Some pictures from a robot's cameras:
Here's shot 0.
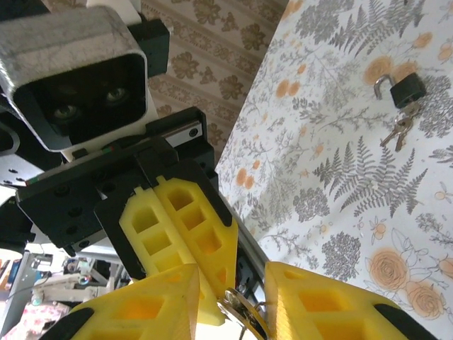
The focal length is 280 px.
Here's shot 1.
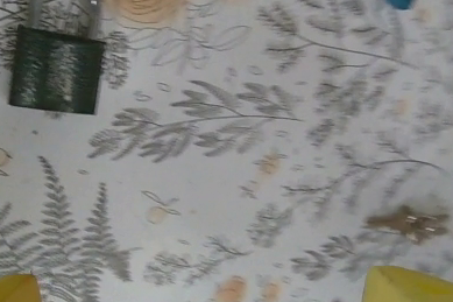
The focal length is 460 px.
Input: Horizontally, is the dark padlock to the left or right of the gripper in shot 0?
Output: right
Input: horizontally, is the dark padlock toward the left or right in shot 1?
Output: left
